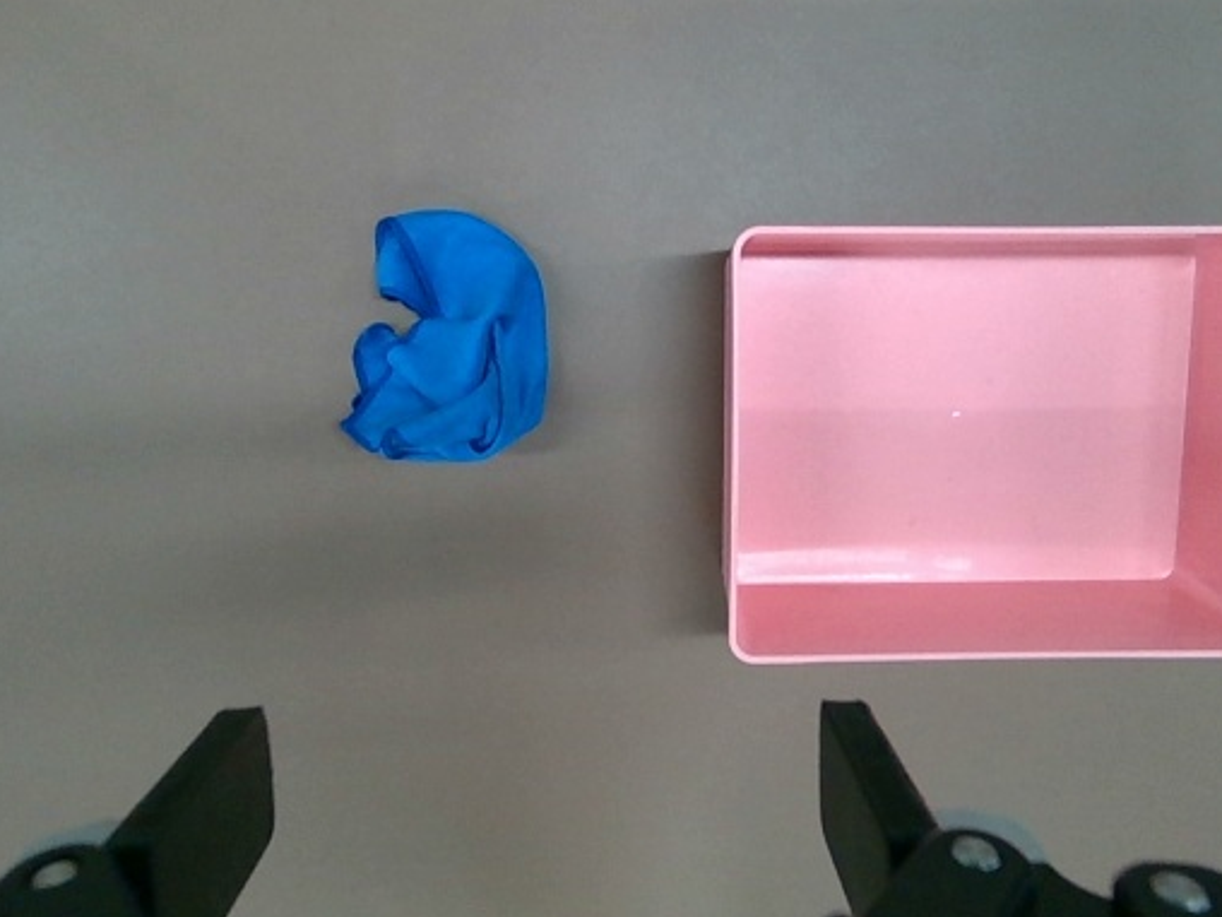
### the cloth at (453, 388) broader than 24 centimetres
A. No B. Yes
A. No

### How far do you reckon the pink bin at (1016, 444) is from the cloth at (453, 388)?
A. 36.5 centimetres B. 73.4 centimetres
A. 36.5 centimetres

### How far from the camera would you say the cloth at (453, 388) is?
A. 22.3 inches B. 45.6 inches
A. 22.3 inches

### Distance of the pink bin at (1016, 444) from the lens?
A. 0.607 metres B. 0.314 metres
A. 0.607 metres

